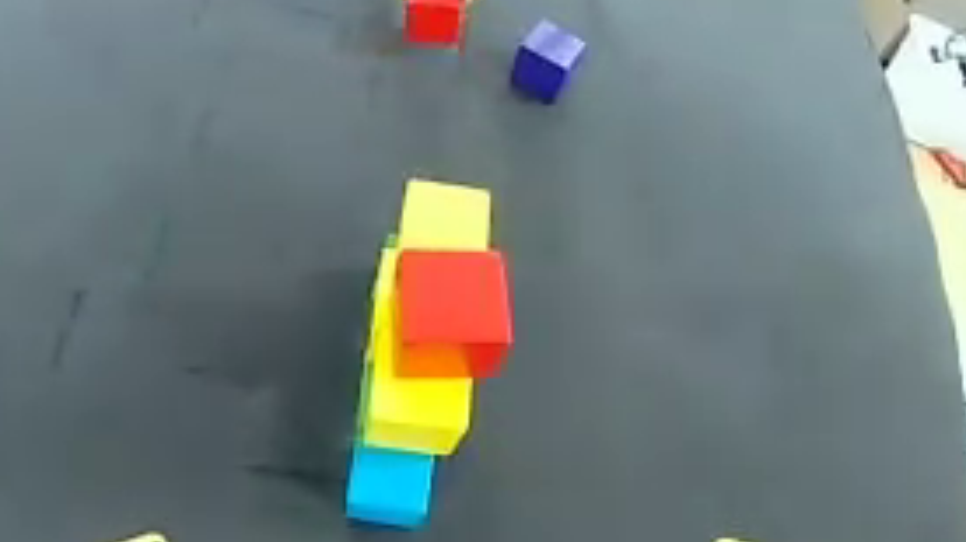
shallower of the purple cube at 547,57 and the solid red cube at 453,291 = solid red cube
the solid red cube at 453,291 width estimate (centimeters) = 3
